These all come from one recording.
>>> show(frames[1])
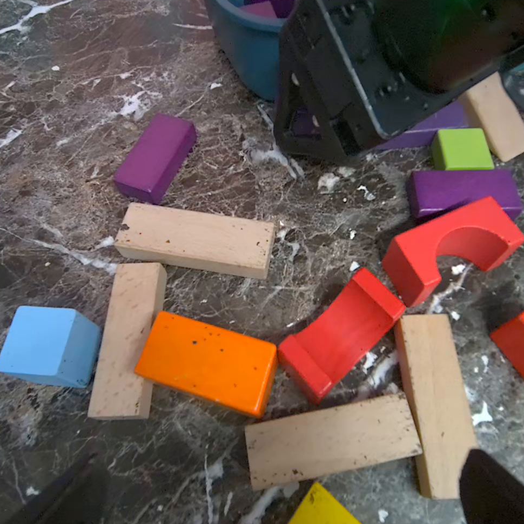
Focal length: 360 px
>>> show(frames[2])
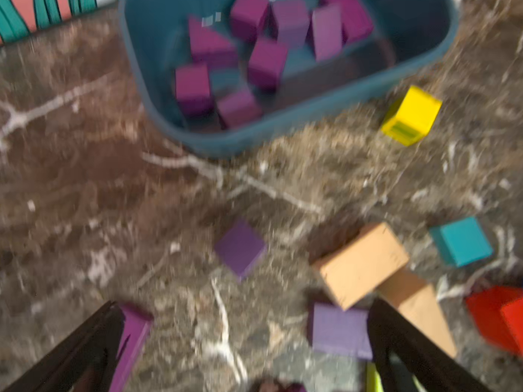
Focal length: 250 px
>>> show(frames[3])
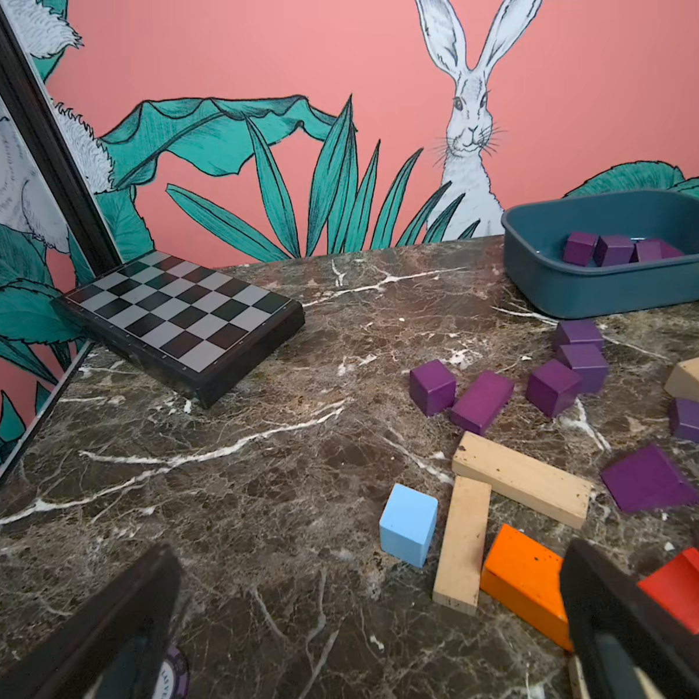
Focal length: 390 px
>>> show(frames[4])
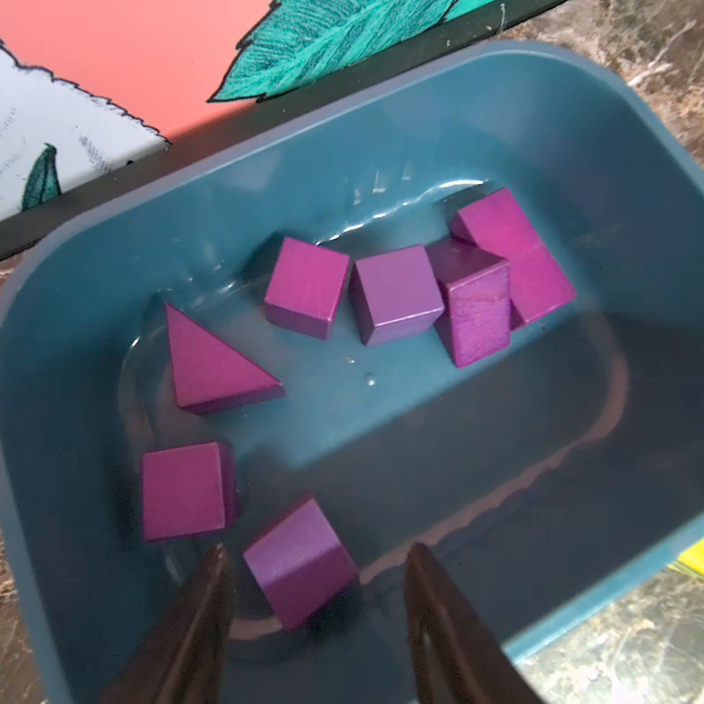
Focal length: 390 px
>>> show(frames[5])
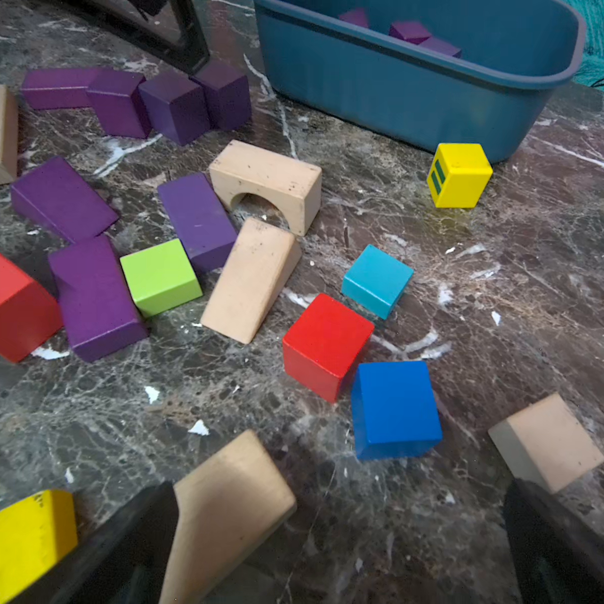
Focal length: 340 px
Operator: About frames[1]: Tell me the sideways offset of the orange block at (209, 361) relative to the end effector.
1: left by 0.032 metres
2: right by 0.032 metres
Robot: 1: left by 0.032 metres
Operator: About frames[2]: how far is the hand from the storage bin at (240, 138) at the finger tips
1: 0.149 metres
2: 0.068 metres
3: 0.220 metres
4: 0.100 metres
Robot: 4: 0.100 metres
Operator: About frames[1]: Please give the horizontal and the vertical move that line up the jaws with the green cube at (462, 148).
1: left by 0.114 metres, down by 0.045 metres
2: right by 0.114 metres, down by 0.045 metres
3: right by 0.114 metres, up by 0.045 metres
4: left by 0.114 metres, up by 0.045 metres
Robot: 3: right by 0.114 metres, up by 0.045 metres
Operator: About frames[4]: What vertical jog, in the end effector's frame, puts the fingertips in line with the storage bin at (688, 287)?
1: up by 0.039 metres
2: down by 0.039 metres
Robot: 1: up by 0.039 metres
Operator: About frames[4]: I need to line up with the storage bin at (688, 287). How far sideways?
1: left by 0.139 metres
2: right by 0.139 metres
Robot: 2: right by 0.139 metres
